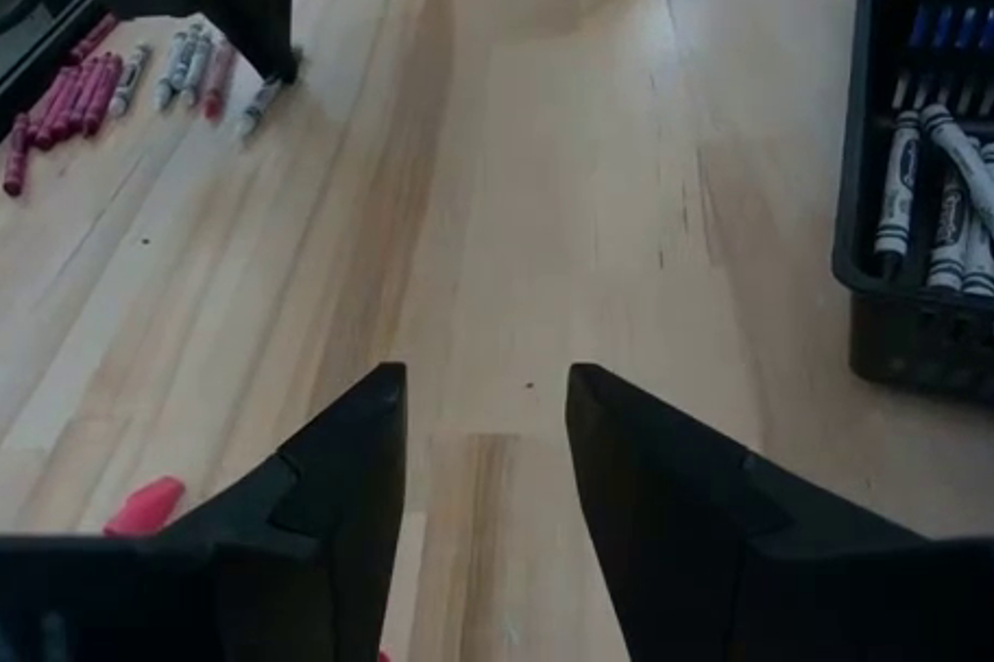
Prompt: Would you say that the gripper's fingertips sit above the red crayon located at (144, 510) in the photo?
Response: Yes.

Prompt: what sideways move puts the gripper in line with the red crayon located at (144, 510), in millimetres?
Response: The lateral move that lines the hand up with the red crayon located at (144, 510) is 98 mm to the left.

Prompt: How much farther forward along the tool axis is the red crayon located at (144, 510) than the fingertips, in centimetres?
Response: The forward distance from the fingertips along the approach axis to the red crayon located at (144, 510) is 7.9 cm.

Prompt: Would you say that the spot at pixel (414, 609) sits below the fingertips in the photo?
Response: Yes.

